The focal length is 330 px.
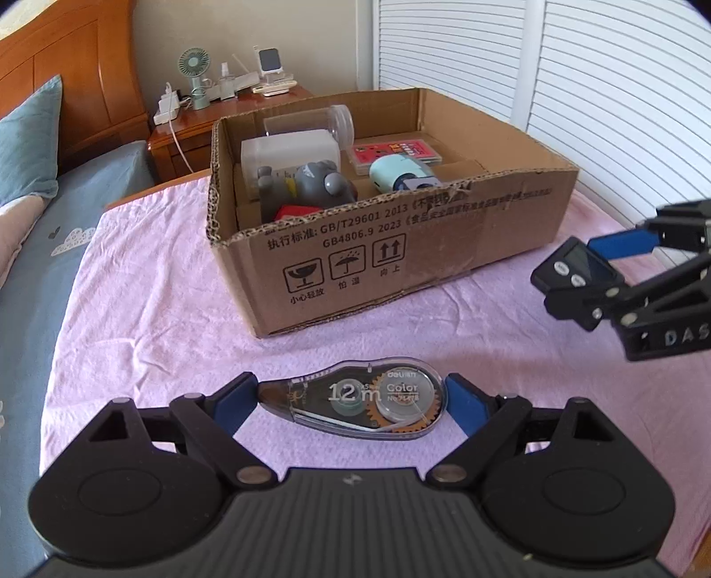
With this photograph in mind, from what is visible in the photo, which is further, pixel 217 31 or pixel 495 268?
pixel 217 31

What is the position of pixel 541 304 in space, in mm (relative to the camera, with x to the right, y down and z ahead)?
(133, 5, 206)

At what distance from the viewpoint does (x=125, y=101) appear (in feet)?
2.22

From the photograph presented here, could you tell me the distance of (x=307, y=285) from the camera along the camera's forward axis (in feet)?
0.57

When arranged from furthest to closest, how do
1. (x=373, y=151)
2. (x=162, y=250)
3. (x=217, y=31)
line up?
(x=217, y=31) → (x=373, y=151) → (x=162, y=250)

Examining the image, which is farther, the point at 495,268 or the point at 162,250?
the point at 162,250

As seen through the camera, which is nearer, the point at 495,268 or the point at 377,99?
the point at 495,268

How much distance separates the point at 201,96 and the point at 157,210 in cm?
76.1

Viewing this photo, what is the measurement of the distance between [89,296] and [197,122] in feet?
2.25

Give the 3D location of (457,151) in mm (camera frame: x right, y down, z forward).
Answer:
(118, -163, 332)

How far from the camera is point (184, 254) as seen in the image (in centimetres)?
25.5

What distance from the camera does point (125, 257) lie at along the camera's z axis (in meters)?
0.26

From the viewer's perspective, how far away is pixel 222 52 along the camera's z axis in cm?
84.6

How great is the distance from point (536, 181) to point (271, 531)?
0.22 metres

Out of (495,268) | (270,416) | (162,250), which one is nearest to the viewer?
(270,416)

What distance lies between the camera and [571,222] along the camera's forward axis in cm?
27.3

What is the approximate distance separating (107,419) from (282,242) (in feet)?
0.35

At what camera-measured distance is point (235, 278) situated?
15.3 cm

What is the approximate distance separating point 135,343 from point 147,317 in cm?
2.3

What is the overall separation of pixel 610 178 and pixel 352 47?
3.492ft

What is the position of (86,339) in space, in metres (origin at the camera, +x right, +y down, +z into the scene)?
(-0.207, 0.032, 0.196)

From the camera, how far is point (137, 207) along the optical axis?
317mm

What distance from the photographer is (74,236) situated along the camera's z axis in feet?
1.48
